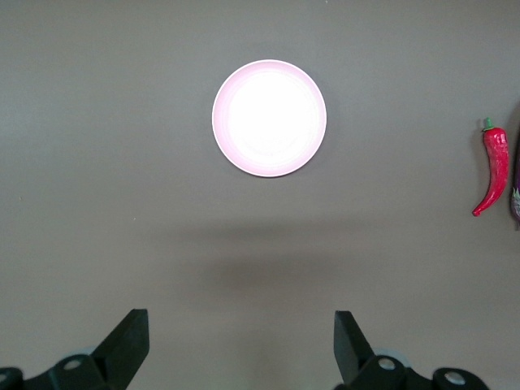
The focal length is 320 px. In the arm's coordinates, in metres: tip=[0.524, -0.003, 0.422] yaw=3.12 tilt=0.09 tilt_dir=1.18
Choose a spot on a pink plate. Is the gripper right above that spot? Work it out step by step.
Pink plate: pixel (270, 113)
Where the gripper would land: (264, 191)
Error right in the picture ≈ 0.013 m
Error up in the picture ≈ 0.140 m
Picture right, in the arm's axes = (cos(yaw), sin(yaw)) = (cos(3.12), sin(3.12)) = (-1.000, 0.022)
Picture up, in the arm's axes = (-sin(yaw), cos(yaw)) = (-0.022, -1.000)
Move = error right × picture right + error up × picture up = 0.013 × (-1.000, 0.022) + 0.140 × (-0.022, -1.000) = (-0.016, -0.140) m
Target = tip + move = (0.524, -0.003) + (-0.016, -0.140) = (0.508, -0.143) m
Length of the move = √((-0.016)² + (-0.140)²) = 0.141 m
Lined up (within 0.02 m)? 0.141 ≥ 0.02, so no
